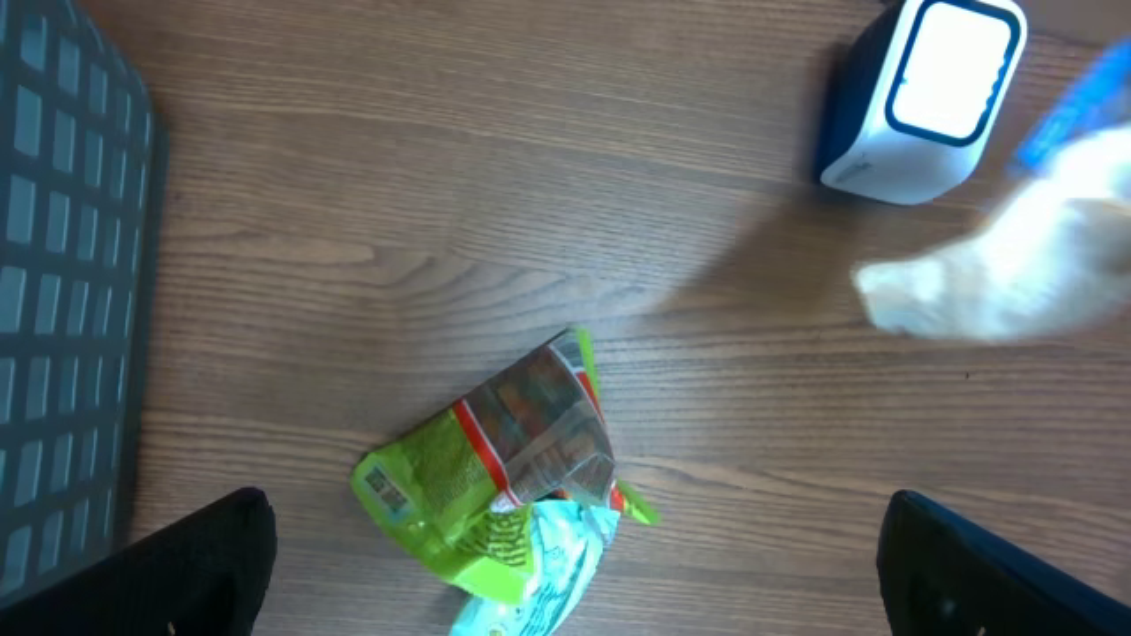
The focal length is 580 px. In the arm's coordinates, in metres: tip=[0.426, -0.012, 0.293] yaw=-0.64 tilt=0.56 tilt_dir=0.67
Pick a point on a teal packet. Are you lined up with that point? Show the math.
Teal packet: at (571, 527)
Going straight down, the gripper lands at: (497, 409)
Gap right in the image ≈ 0.045 m
Gap up in the image ≈ -0.069 m
Image right, in the arm's axes = (cos(yaw), sin(yaw)) = (cos(-0.64), sin(-0.64)) = (0.802, -0.597)
Image up, in the arm's axes = (-sin(yaw), cos(yaw)) = (0.597, 0.802)
Move = gap right · image right + gap up · image up = 0.045 · (0.802, -0.597) + (-0.069) · (0.597, 0.802) = (-0.005, -0.082) m
New position = tip + move = (0.426, -0.012) + (-0.005, -0.082) = (0.421, -0.094) m
Distance to move = √((-0.005)² + (-0.082)²) = 0.082 m
Lined up (within 0.02 m)? 0.082 ≥ 0.02, so no
